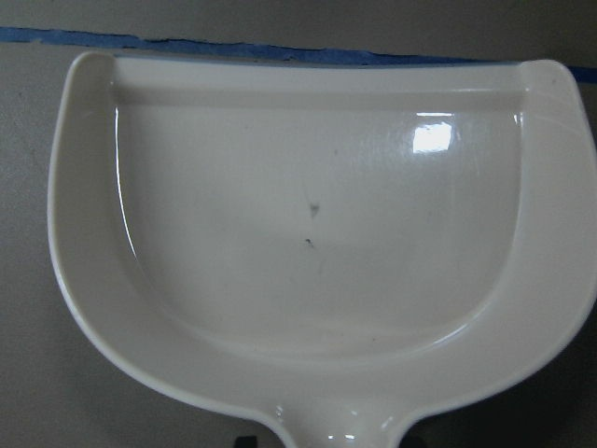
further back: the surface at (139,405) or the surface at (591,93): the surface at (591,93)
the surface at (125,283) camera depth: 20 cm
est. distance the surface at (13,195) to the surface at (199,317): 12 cm
the surface at (199,317) range from camera: 20 cm
lens-to-surface at (116,25) distance: 25 cm
